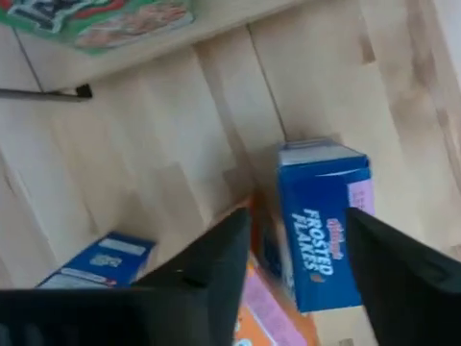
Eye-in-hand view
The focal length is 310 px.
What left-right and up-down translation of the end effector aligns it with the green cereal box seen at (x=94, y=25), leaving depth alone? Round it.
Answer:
The move is 10 cm left and 7 cm up.
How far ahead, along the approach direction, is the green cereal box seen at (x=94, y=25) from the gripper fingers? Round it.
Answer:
That'd be 7 cm.
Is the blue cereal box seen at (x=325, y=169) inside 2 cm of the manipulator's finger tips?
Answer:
No.
